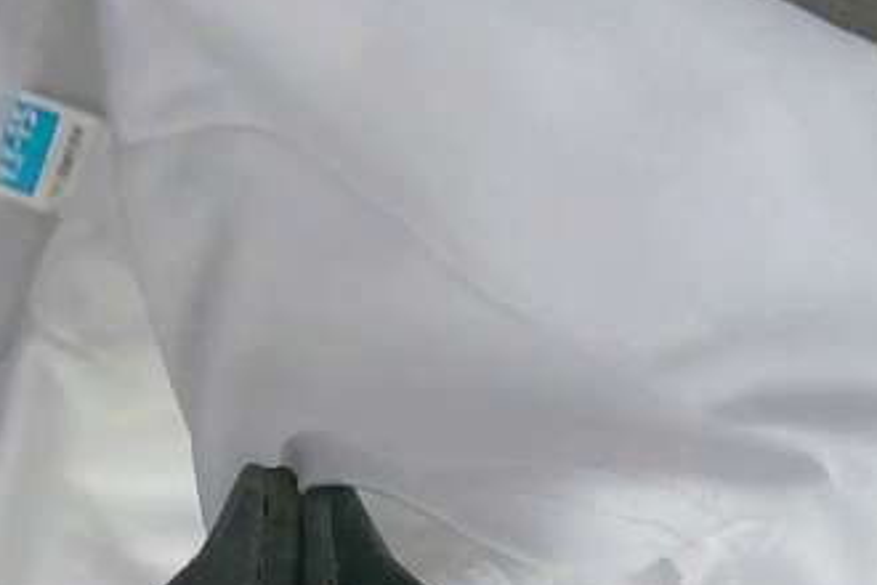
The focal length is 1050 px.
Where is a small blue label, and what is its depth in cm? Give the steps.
Position in the image: (33, 128)
Edge pixels: (8, 187), (42, 106)
Apparent size = √((42 - 8)² + (187 - 106)²) = 88 px
True size ≈ 1.9 cm
Distance from the camera = focal length × true size / apparent size = 1050 × 1.9 / 88 = 22.7 cm
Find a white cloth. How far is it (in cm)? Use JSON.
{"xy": [694, 325], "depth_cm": 26.2}
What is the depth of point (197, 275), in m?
0.23
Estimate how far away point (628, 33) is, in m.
0.24
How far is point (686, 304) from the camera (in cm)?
26.0
